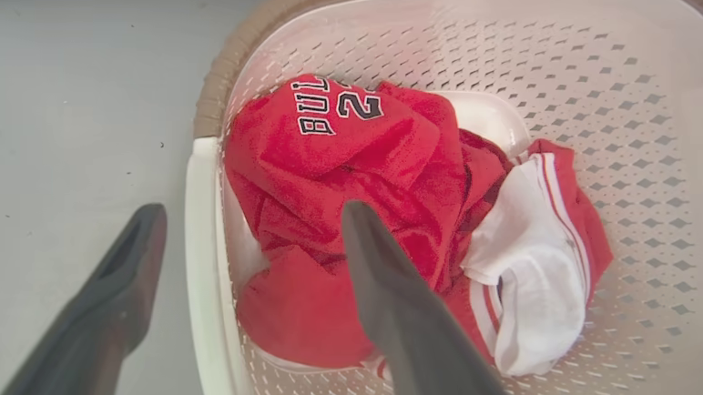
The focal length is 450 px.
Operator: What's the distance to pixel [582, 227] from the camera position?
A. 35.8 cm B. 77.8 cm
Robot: A.
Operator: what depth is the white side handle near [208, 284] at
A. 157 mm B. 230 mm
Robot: A.
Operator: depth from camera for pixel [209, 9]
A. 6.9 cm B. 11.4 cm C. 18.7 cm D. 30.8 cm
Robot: D.
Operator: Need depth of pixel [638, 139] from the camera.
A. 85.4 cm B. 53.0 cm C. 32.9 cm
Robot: C.
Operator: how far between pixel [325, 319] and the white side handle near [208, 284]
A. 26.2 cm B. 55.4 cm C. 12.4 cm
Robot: C.
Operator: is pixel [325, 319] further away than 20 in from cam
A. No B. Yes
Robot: A.
